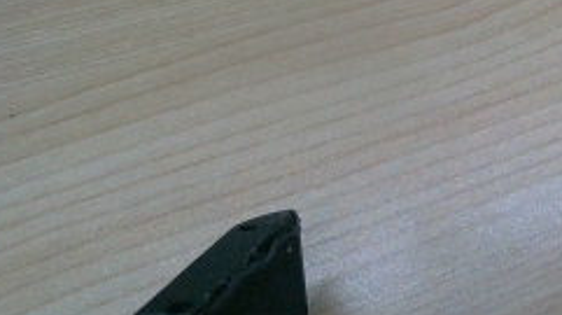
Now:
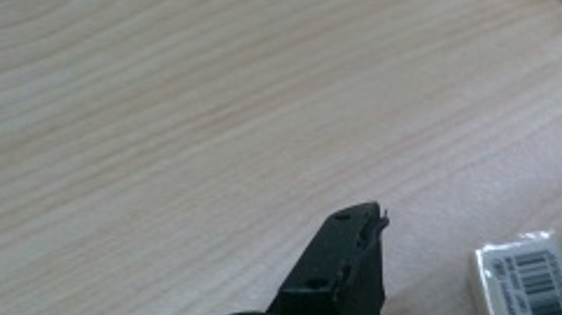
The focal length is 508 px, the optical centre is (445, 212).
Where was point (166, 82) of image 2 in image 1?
out of view
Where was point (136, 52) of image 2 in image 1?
[548, 33]
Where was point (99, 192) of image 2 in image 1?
[551, 180]
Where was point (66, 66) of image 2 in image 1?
[480, 40]
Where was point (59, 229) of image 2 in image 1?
[519, 215]
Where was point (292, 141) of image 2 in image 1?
out of view
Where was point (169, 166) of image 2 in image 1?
out of view
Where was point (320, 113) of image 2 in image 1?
out of view
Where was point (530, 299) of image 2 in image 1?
out of view
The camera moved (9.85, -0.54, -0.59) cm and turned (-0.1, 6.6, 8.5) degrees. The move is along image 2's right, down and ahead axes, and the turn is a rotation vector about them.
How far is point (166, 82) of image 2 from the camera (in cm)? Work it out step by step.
Same point in image 1: out of view, so can't triangulate
Estimated depth ≈ 14.7 cm
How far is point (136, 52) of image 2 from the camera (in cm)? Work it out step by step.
Same point in image 1: (548, 33)
Lens distortion: small
Without the rotation = (548, 33) rotated by (0.1, -6.6, -8.5) degrees = (461, 26)
Disparity in x = 461 - 136 = 325 px
Pixels from centre = 461 - 445 = 16 px
Depth = (focal length · move right - pixels from centre · move ahead) / disparity = (508 · 9.85 - 16 · (-0.59)) / 325 = (5003.8 - (-9.44)) / 325 = 5013.24 / 325 = 15.4 cm
